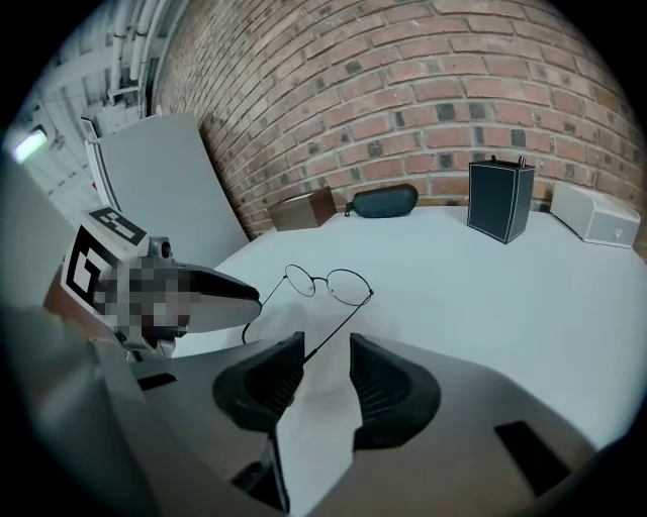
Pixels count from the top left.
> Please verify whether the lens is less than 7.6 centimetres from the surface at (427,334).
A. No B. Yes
A. No
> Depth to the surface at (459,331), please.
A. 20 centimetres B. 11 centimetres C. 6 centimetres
B. 11 centimetres
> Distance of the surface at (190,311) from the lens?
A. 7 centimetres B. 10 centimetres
B. 10 centimetres
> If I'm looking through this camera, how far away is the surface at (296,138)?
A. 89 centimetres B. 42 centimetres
B. 42 centimetres
